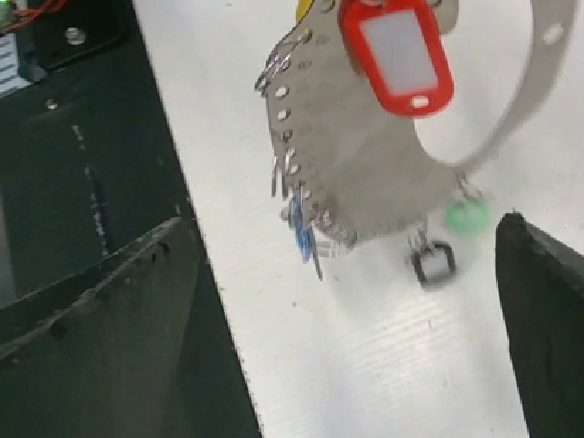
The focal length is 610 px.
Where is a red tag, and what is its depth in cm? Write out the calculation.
Pixel: (391, 33)
Endpoints: (357, 61), (439, 39)
Apparent size = √((439 - 357)² + (61 - 39)²) = 85 px
Actual size ≈ 2.2 cm
Depth = focal length · actual size / apparent size = 610 · 2.2 / 85 = 15.8 cm
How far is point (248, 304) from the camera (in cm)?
37.2
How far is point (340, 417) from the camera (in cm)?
34.1
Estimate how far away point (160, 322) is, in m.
0.120
